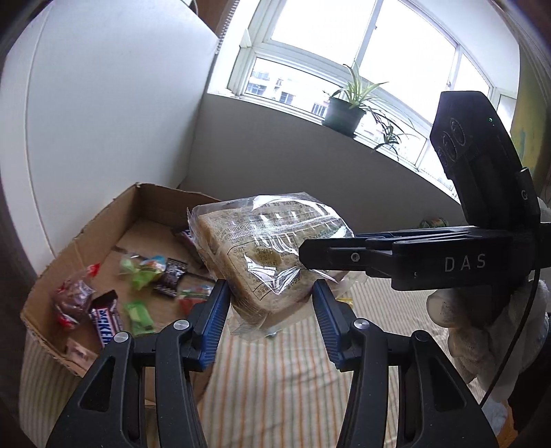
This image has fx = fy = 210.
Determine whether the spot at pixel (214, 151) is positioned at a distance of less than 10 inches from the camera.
no

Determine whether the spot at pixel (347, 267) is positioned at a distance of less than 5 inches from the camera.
yes

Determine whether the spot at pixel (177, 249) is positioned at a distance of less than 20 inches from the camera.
yes

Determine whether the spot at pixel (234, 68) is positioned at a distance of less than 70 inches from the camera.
yes

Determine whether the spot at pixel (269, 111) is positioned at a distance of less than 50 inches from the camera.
yes

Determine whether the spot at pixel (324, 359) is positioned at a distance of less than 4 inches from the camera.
no

